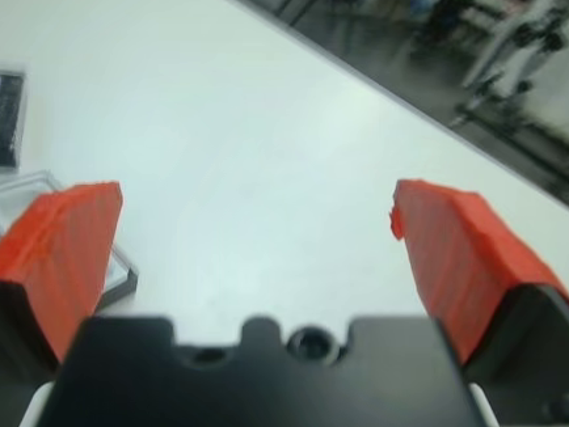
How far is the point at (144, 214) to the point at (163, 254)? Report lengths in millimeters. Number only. 40
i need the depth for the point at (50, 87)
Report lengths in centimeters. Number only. 35
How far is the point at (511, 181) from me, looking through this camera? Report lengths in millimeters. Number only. 517
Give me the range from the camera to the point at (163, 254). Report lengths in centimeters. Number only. 26
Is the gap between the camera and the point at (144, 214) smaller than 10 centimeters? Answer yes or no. No.
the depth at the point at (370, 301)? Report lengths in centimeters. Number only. 29
